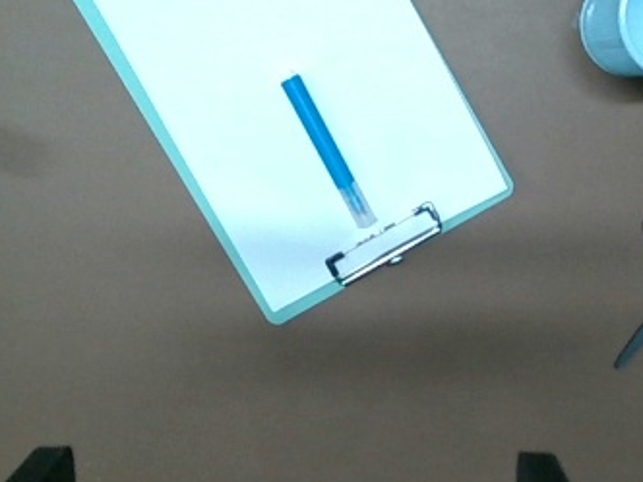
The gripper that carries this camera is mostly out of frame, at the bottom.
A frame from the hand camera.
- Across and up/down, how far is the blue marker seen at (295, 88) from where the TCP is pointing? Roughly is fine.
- left by 29 mm and up by 96 mm
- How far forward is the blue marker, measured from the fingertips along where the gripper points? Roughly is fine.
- approximately 417 mm
